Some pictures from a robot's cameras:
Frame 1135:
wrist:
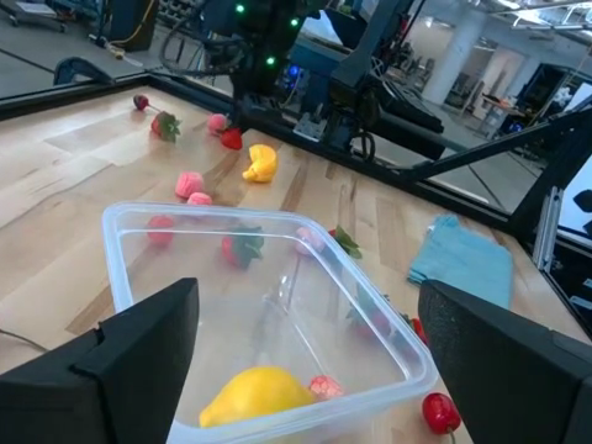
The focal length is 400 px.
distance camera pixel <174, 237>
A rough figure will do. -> Depth: 28 cm.
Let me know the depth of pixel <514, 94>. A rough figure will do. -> I'd estimate 368 cm.
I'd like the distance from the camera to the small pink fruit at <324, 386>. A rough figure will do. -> Approximately 25 cm.
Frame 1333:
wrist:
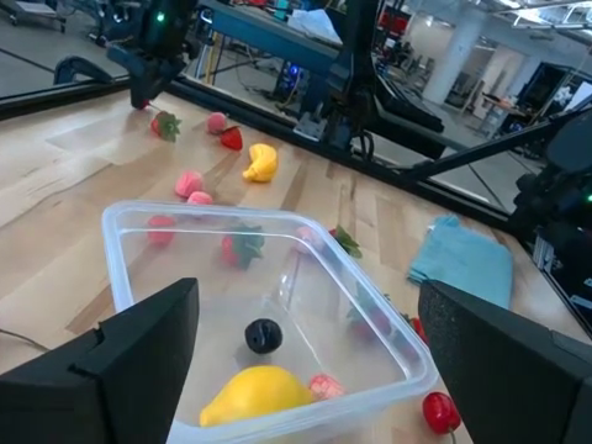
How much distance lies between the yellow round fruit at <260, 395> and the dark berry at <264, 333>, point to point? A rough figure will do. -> Somewhere around 8 cm.
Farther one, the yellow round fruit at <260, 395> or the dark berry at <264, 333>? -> The dark berry is farther.
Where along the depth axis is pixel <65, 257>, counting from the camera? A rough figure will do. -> It's 31 cm away.
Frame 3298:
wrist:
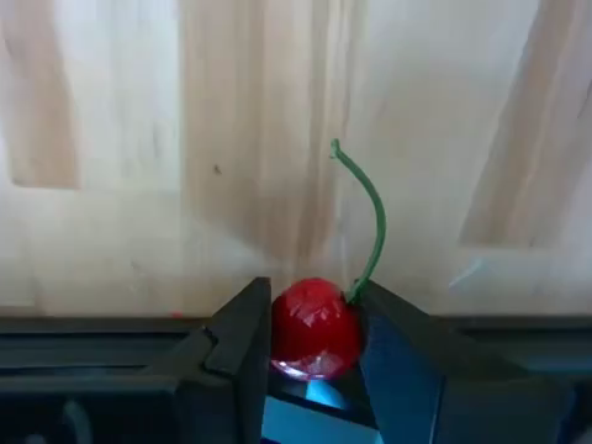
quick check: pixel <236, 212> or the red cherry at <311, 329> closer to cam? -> Looks like the red cherry at <311, 329>.
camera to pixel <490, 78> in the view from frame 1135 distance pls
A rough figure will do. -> 371 cm from the camera.
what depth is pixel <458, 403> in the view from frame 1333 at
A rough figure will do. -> Somewhere near 9 cm.
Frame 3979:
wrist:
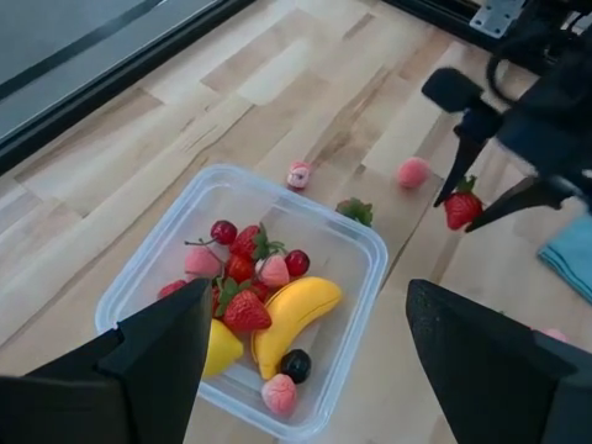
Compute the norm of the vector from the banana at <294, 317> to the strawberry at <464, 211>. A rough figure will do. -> Roughly 18 cm in a straight line.
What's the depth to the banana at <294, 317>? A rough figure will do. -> Approximately 36 cm.
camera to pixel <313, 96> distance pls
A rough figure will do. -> 55 cm or so.
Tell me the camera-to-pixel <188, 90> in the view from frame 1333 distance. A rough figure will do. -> 73 cm.
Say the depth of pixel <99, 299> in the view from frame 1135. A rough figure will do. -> That's 28 cm.
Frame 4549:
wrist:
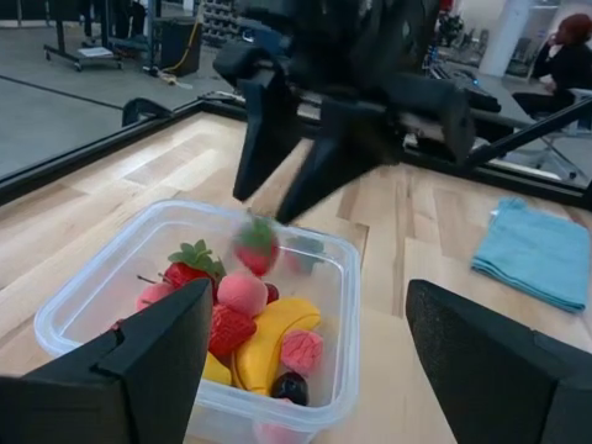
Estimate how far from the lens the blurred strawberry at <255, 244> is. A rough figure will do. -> I'd say 33 cm.
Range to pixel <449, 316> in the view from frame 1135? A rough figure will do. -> Around 9 cm.
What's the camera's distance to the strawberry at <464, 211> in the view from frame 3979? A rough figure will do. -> Around 37 cm.
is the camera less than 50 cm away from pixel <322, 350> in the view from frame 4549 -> Yes.
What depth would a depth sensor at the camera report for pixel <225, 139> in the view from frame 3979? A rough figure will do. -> It's roughly 48 cm from the lens.
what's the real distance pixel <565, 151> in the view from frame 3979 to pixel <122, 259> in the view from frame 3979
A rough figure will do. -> The distance is about 38 cm.
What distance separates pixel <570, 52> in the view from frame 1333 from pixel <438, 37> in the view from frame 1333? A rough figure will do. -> Close to 110 cm.
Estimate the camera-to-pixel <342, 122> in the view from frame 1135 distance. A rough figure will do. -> It's 72 cm away.
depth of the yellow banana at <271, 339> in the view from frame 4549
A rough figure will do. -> Around 29 cm.
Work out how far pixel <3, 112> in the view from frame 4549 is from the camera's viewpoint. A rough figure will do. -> The depth is 273 cm.
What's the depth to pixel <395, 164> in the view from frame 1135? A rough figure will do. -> Estimated at 73 cm.
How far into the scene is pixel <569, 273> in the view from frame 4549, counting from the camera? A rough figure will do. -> Maybe 49 cm.
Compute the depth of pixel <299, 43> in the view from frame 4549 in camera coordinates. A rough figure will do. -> Close to 24 cm.
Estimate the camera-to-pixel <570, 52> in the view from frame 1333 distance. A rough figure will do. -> Close to 355 cm.
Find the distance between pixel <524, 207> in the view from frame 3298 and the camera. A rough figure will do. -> Estimated at 16 cm.
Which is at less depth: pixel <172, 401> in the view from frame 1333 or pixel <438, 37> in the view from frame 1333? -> The nearer one is pixel <172, 401> in the view from frame 1333.
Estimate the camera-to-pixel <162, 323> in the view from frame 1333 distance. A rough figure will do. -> About 8 cm.
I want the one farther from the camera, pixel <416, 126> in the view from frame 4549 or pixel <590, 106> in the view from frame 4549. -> Probably pixel <590, 106> in the view from frame 4549.
